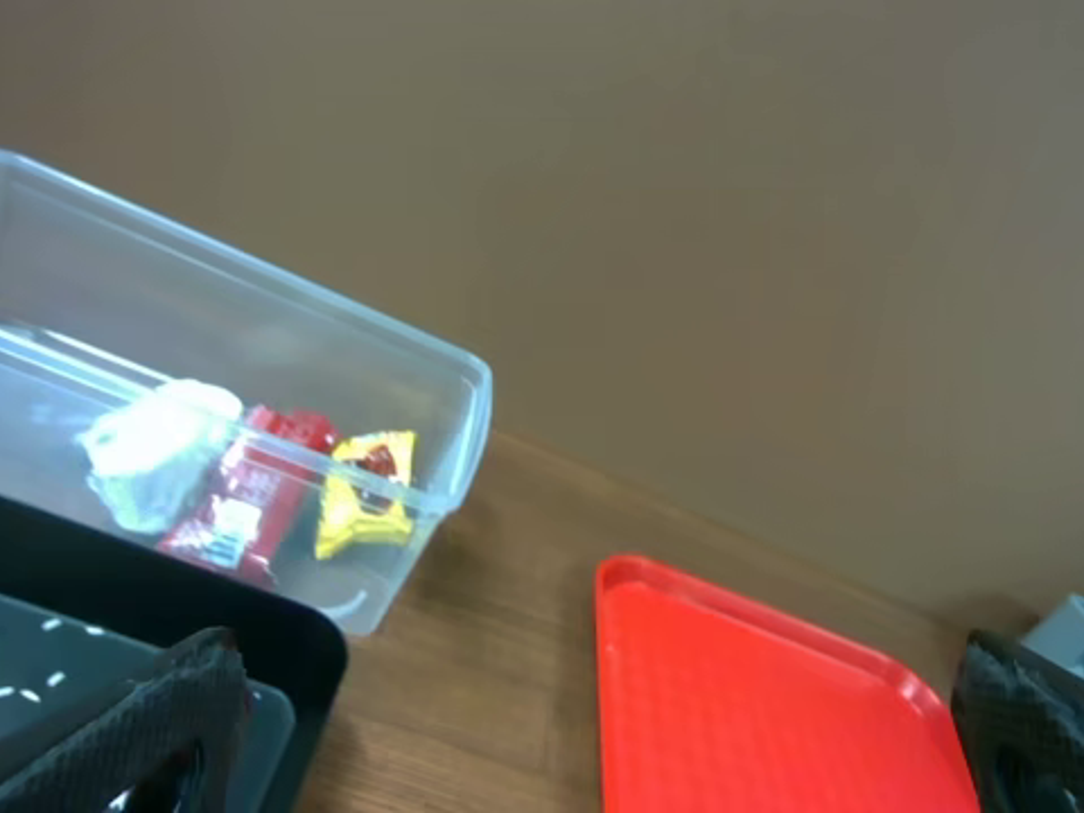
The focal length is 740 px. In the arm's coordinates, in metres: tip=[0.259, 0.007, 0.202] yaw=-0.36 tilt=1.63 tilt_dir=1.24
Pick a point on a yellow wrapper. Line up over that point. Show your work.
Yellow wrapper: at (362, 520)
Where the gripper would land: below the picture
Gap right in the picture ≈ -0.049 m
Gap up in the picture ≈ 0.205 m
Picture right, in the arm's axes = (cos(yaw), sin(yaw)) = (cos(-0.36), sin(-0.36)) = (0.936, -0.352)
Picture up, in the arm's axes = (-sin(yaw), cos(yaw)) = (0.352, 0.936)
Move = gap right × picture right + gap up × picture up = -0.049 × (0.936, -0.352) + 0.205 × (0.352, 0.936) = (0.026, 0.209) m
Target = tip + move = (0.259, 0.007) + (0.026, 0.209) = (0.285, 0.216) m
Distance to move = √(0.026² + 0.209²) = 0.211 m
Lined up already (within 0.02 m)? 0.211 ≥ 0.02, so no
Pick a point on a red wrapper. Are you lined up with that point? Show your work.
Red wrapper: at (226, 538)
Where the gripper would land: below the picture
Gap right in the picture ≈ -0.100 m
Gap up in the picture ≈ 0.207 m
Picture right, in the arm's axes = (cos(yaw), sin(yaw)) = (cos(-0.36), sin(-0.36)) = (0.936, -0.352)
Picture up, in the arm's axes = (-sin(yaw), cos(yaw)) = (0.352, 0.936)
Move = gap right × picture right + gap up × picture up = -0.100 × (0.936, -0.352) + 0.207 × (0.352, 0.936) = (-0.021, 0.229) m
Target = tip + move = (0.259, 0.007) + (-0.021, 0.229) = (0.238, 0.236) m
Distance to move = √((-0.021)² + 0.229²) = 0.230 m
Lined up (within 0.02 m)? 0.230 ≥ 0.02, so no
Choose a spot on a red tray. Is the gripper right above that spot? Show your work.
Red tray: at (764, 719)
Where the gripper would land: below the picture
Gap right in the picture ≈ 0.221 m
Gap up in the picture ≈ 0.278 m
Picture right, in the arm's axes = (cos(yaw), sin(yaw)) = (cos(-0.36), sin(-0.36)) = (0.936, -0.352)
Picture up, in the arm's axes = (-sin(yaw), cos(yaw)) = (0.352, 0.936)
Move = gap right × picture right + gap up × picture up = 0.221 × (0.936, -0.352) + 0.278 × (0.352, 0.936) = (0.305, 0.182) m
Target = tip + move = (0.259, 0.007) + (0.305, 0.182) = (0.564, 0.189) m
Distance to move = √(0.305² + 0.182²) = 0.355 m
Lined up (within 0.02 m)? 0.355 ≥ 0.02, so no
